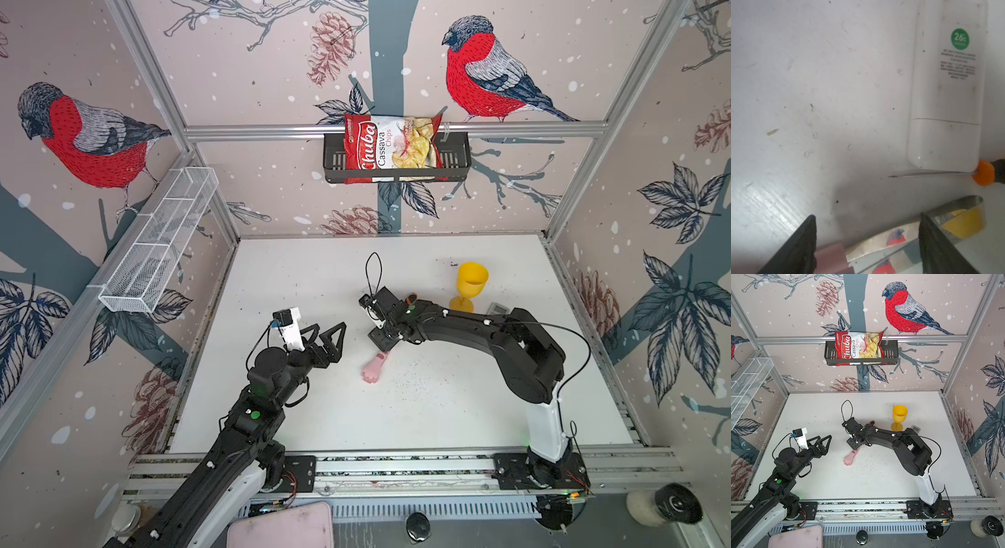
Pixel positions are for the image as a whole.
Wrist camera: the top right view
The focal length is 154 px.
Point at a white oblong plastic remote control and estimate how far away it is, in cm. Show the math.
Location: (946, 95)
Endpoints: (912, 82), (983, 87)
Size in the image = √((983 − 912)² + (87 − 82)²) = 71 px
True size ≈ 5.5 cm
Depth = focal length × true size / size in the image = 154 × 5.5 / 71 = 11.9 cm
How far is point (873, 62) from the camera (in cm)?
11.6
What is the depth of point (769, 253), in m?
0.11
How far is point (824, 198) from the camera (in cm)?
11.5
